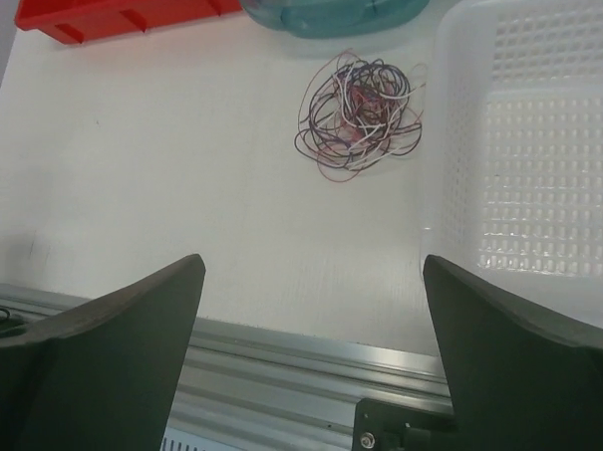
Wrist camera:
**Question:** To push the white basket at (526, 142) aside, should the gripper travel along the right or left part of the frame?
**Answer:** Right

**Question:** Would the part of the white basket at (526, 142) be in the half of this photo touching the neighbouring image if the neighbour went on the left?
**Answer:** No

